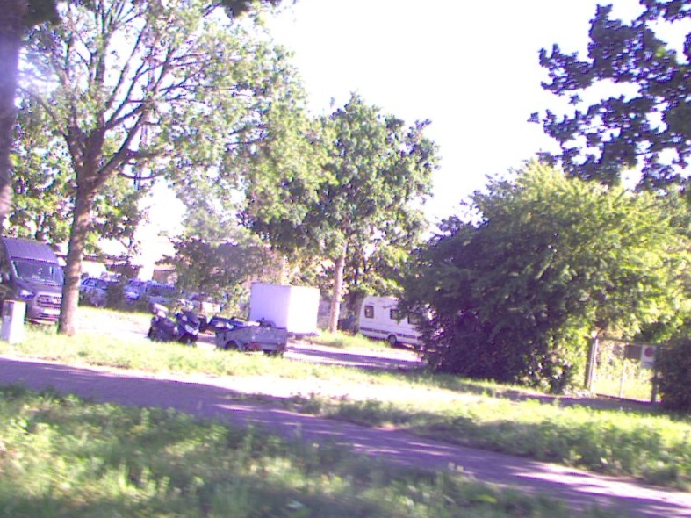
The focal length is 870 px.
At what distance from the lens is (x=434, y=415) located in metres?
10.9

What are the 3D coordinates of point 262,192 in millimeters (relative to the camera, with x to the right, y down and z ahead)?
(-1470, -1142, 16042)

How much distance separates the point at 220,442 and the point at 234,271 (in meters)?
38.4

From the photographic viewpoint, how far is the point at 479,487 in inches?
248

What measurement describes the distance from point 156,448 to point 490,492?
2.59m

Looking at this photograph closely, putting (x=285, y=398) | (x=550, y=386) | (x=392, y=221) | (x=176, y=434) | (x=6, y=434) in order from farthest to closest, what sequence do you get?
1. (x=392, y=221)
2. (x=550, y=386)
3. (x=285, y=398)
4. (x=176, y=434)
5. (x=6, y=434)

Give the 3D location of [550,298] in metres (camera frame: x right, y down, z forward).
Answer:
(5.03, 0.92, 20.98)

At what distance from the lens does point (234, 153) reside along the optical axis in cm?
1884

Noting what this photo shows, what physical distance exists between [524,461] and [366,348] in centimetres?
3099

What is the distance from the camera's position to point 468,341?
74.6ft

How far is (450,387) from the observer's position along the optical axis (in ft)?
62.4

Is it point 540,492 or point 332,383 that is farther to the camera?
point 332,383

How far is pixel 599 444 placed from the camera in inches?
386

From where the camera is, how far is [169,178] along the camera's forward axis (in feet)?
58.7

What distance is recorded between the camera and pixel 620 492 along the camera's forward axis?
24.7 ft

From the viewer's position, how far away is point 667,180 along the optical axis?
1078 centimetres

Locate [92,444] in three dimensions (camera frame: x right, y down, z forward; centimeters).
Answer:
(-190, 136, 660)

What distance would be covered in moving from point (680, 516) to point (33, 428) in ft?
17.4

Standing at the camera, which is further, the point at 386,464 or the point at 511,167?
the point at 511,167

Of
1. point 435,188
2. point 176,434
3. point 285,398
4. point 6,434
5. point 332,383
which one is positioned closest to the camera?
point 6,434

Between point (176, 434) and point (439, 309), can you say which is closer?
point (176, 434)

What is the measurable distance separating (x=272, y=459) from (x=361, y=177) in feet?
106

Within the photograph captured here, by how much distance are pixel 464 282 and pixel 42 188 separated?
2330cm
